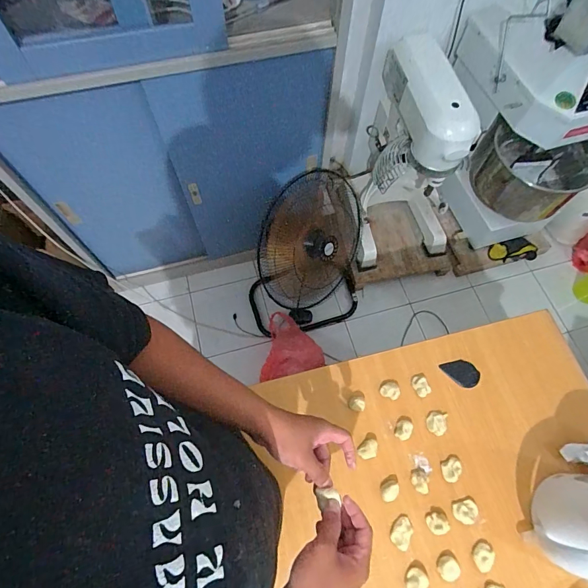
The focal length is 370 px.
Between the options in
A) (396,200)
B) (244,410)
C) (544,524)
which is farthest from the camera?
(396,200)

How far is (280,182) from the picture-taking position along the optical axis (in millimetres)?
1291

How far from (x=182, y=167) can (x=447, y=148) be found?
2.705 ft

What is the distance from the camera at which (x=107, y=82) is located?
2.712 feet

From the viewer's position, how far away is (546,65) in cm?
121.6

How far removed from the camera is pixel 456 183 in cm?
150.3

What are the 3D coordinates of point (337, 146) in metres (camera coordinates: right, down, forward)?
(0.216, -0.739, 1.856)

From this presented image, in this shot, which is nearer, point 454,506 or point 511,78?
point 454,506

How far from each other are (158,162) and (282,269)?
0.66 metres

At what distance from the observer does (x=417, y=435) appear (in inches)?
27.40

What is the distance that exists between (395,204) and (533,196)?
0.55 m

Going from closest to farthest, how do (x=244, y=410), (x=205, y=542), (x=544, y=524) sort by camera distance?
1. (x=205, y=542)
2. (x=244, y=410)
3. (x=544, y=524)

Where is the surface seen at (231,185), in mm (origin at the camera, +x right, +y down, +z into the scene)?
(-216, -374, 1286)

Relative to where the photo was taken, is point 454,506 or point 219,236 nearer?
point 454,506

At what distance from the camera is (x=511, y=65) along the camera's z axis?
4.260 ft

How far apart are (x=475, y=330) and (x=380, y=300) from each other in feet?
2.92

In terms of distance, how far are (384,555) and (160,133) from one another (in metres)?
1.10

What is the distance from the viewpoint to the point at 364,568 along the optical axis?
41.6 cm

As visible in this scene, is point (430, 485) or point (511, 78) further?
point (511, 78)

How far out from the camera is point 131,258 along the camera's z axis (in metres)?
1.46

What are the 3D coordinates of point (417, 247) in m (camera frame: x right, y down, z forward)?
(0.562, -0.213, 1.693)

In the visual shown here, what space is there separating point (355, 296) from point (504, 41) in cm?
107.4

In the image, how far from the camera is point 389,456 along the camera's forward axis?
68.2cm
